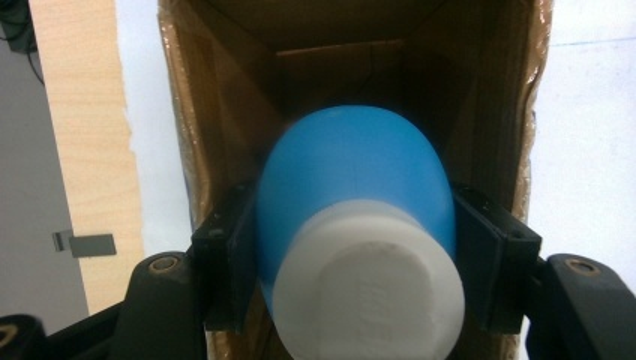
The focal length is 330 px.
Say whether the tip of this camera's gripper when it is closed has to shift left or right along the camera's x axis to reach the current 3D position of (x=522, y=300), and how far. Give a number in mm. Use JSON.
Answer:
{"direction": "right", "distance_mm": 37}

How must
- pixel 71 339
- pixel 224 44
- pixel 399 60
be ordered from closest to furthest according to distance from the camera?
pixel 71 339 < pixel 224 44 < pixel 399 60

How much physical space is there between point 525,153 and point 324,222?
58mm

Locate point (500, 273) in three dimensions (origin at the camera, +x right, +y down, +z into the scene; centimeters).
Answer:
(4.0, 2.1, 7.2)

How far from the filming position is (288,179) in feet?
0.278

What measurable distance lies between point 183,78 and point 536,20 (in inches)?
3.63

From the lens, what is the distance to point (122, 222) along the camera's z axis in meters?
0.303

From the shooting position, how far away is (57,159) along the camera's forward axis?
1.044 meters

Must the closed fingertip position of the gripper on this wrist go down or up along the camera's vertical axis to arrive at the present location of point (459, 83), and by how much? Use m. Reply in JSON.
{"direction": "up", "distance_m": 0.044}

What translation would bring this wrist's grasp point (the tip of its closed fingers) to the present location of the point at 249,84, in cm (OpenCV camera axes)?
(-4.2, -5.2, 3.9)

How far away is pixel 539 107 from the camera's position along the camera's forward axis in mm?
230

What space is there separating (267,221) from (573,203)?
0.831 ft

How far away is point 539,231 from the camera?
244 millimetres

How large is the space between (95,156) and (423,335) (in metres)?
0.328

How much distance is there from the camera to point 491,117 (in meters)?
0.098

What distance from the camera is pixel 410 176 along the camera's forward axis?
0.082 m

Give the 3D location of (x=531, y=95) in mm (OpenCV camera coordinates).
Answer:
(53, -21, 81)

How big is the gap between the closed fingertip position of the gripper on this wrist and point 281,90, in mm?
133

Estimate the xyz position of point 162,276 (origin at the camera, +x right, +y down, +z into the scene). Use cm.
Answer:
(-3.1, 1.9, 6.5)

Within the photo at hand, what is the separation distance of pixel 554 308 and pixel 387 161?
0.150 ft

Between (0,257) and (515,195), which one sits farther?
(0,257)

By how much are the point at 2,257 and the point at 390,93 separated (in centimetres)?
147.0

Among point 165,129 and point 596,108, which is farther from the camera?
point 165,129

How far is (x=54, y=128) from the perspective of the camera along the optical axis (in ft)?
0.970

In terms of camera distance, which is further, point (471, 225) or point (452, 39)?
point (452, 39)

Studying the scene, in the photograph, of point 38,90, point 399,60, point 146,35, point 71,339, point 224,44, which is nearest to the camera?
point 71,339

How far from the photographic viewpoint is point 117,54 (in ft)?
0.903
